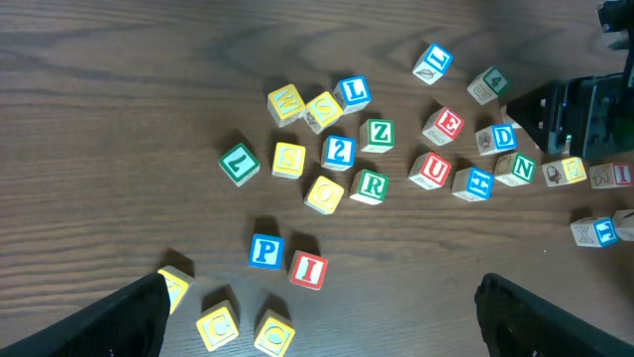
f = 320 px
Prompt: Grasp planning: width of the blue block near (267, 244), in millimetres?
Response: 31 mm

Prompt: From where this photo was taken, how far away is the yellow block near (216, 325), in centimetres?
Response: 29.1 cm

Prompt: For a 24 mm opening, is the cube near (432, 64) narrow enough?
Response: nope

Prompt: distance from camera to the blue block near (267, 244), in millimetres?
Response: 311 mm

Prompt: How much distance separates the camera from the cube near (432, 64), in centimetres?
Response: 37.9 cm

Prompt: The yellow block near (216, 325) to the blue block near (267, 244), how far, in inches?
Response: 3.4 in

